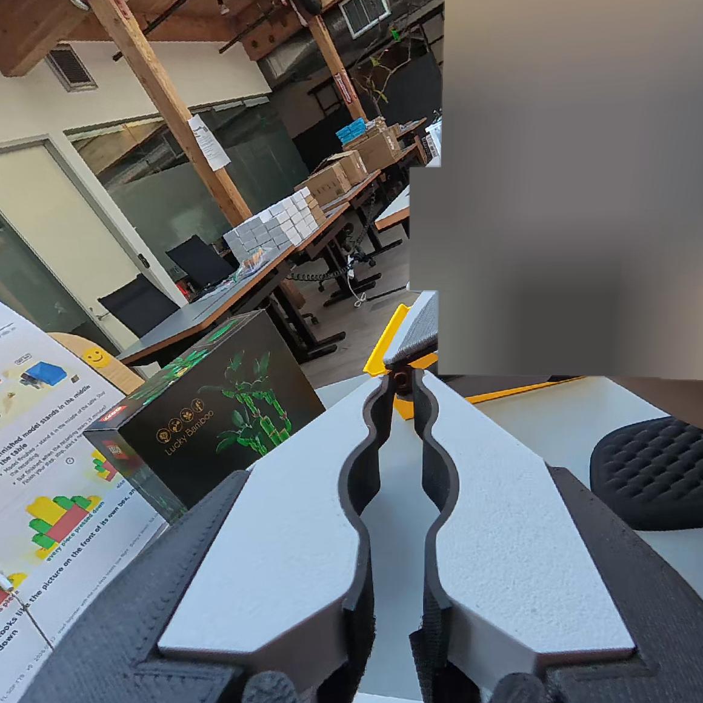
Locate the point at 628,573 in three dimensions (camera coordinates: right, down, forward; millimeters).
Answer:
(42, 34, 66)

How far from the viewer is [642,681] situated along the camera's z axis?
0.169ft

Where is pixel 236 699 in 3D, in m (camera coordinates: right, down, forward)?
(-0.014, 0.043, 0.057)

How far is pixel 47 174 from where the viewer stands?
5.16m

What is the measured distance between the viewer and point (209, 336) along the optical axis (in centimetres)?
51.4

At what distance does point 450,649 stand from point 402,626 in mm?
398

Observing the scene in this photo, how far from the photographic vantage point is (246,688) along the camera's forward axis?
0.06 m

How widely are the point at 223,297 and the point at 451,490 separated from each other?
2.76 meters

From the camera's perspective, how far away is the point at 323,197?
495.3 centimetres

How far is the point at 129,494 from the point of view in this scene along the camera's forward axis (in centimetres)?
49.4

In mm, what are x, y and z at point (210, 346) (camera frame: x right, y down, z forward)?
(-130, 0, 485)

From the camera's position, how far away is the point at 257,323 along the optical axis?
0.51 m

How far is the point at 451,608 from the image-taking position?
0.06 metres

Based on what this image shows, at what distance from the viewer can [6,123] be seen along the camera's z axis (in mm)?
4909
